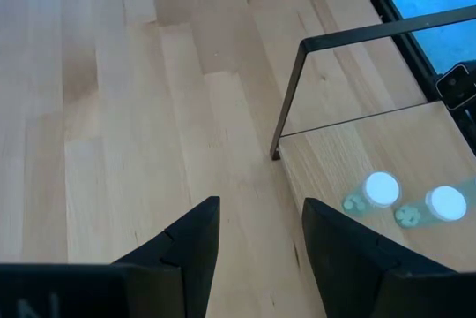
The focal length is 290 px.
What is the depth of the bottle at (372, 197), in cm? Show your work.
Actual span ≈ 2.4 cm
Edges: (361, 184), (382, 208)
Apparent span = √((382 − 361)² + (208 − 184)²) = 32 px
Distance from the camera = focal length × actual span / apparent span = 290 × 2.4 / 32 = 21.8 cm
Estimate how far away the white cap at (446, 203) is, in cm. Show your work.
Actual span ≈ 2.8 cm
Edges: (431, 211), (462, 196)
Apparent span = √((462 − 431)² + (211 − 196)²) = 34 px
Distance from the camera = focal length × actual span / apparent span = 290 × 2.8 / 34 = 23.9 cm
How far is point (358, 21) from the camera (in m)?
0.427
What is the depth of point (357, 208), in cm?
27.4
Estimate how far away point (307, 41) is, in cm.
18.0
